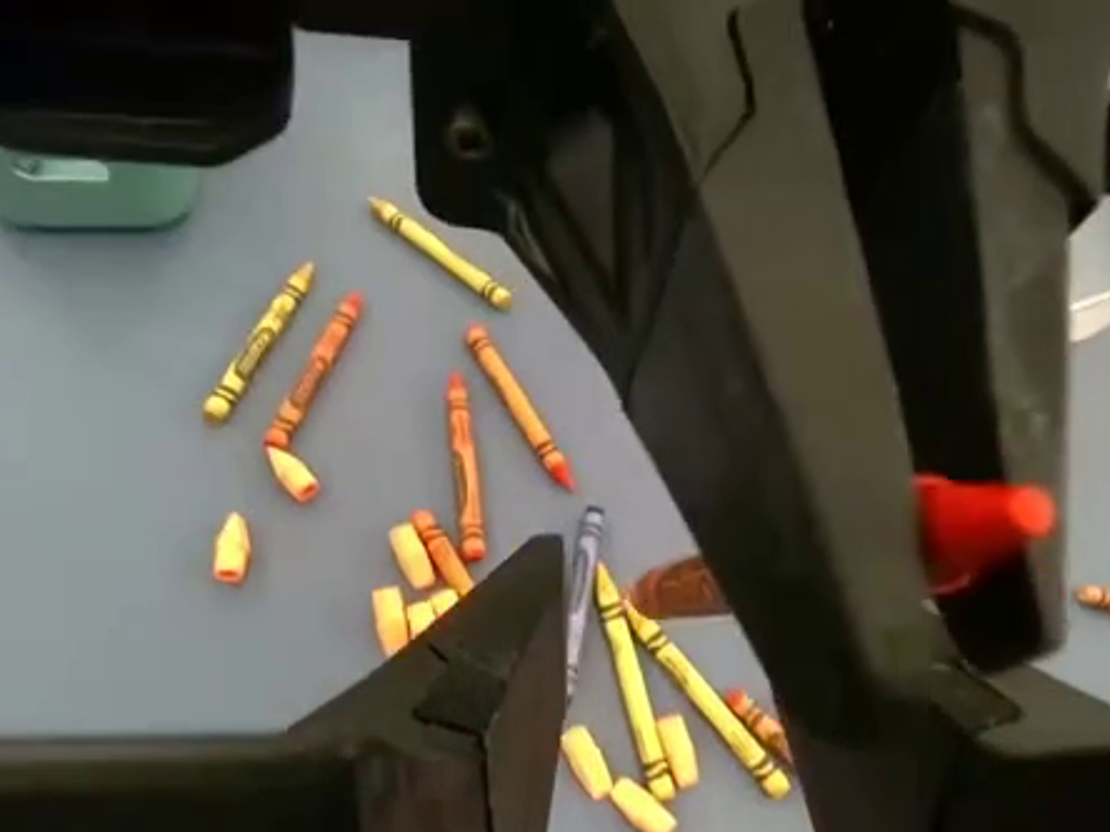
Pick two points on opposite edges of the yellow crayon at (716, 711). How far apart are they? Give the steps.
Actual span ≈ 8.8 cm
Edges: (633, 610), (784, 794)
Span in the image = √((784 − 633)² + (794 − 610)²) = 238 px
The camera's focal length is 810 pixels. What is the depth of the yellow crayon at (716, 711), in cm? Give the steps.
Depth = focal length × actual span ÷ span in the image = 810 × 8.8 ÷ 238 = 29.9 cm
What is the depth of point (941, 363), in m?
0.060
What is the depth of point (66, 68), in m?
0.099
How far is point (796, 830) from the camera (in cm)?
29.9
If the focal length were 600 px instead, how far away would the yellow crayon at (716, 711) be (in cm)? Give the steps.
Depth = focal length × actual span ÷ span in the image = 600 × 8.8 ÷ 238 = 22.2 cm
